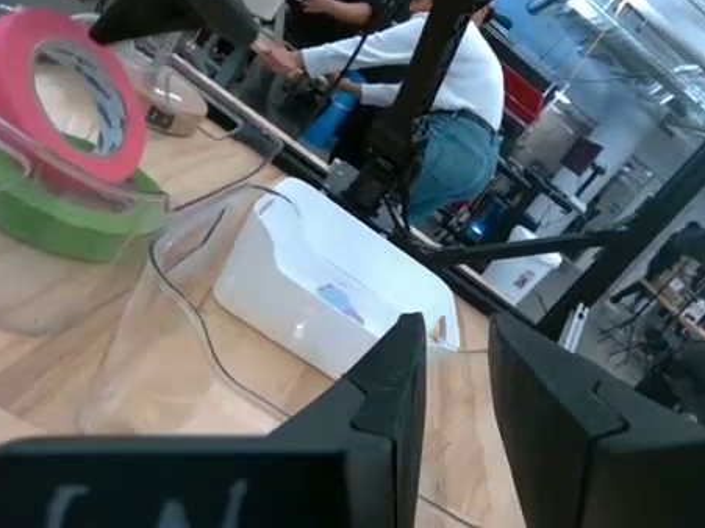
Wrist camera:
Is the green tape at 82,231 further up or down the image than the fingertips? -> Up.
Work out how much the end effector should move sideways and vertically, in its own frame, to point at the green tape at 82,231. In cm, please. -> Left 22.6 cm and down 4.4 cm.
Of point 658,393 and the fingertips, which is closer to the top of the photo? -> The fingertips.
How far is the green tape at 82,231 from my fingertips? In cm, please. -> About 31.5 cm.
